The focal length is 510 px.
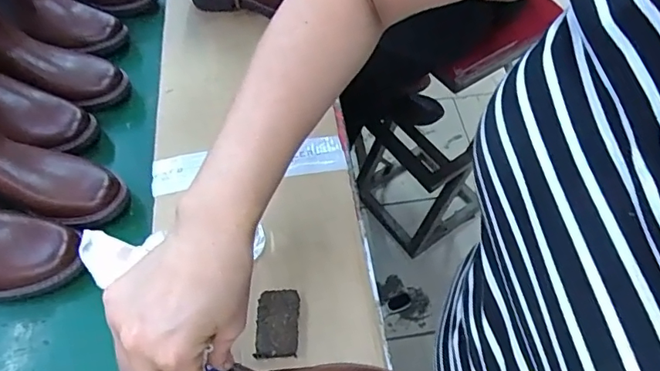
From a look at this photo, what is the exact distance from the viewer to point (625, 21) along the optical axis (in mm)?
206

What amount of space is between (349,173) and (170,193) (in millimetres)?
228

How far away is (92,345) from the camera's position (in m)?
0.59

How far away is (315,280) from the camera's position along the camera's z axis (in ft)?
1.90

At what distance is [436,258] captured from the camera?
142.1cm

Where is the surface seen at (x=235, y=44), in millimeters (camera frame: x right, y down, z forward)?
(-147, -220, 803)

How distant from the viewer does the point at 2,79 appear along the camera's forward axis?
708 mm

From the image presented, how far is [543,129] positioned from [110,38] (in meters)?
0.76

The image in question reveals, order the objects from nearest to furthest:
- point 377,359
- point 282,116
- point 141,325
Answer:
point 141,325, point 282,116, point 377,359

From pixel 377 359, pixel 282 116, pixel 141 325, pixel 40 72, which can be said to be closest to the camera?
pixel 141 325

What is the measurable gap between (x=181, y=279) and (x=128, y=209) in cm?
40.9

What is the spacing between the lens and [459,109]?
159.0 cm

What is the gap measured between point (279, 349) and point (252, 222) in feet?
0.85

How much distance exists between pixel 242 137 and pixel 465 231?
48.45 inches

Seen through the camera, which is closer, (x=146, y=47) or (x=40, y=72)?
(x=40, y=72)

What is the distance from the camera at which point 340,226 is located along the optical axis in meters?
0.63

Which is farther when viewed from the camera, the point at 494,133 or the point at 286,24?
the point at 286,24

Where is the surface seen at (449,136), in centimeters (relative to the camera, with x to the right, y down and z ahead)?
(38.7, -15.7, 162.6)

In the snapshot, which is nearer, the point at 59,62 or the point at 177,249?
the point at 177,249

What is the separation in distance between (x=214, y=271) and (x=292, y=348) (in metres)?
0.26

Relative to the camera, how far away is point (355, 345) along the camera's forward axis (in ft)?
1.79

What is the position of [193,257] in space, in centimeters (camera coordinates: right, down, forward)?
(-7.9, 4.2, 30.3)

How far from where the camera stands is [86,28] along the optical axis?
0.81m
